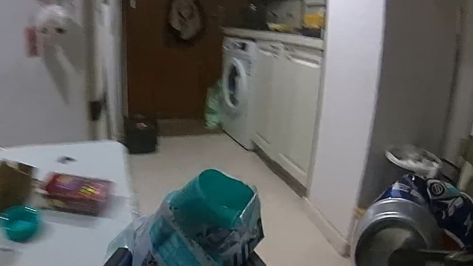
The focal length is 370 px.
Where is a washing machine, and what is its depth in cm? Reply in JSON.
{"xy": [239, 52], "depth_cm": 267.4}
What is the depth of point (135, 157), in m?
2.613
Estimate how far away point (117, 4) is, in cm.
268.9
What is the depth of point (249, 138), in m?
2.690
